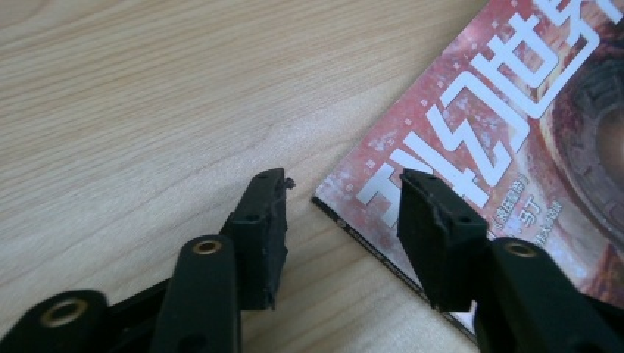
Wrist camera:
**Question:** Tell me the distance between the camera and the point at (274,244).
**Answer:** Close to 8.0 centimeters.

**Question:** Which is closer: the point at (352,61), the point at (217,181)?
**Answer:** I'd say the point at (217,181).

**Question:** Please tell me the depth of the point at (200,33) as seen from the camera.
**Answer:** 13.6 centimeters from the camera.

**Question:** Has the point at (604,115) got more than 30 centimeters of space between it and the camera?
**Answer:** no

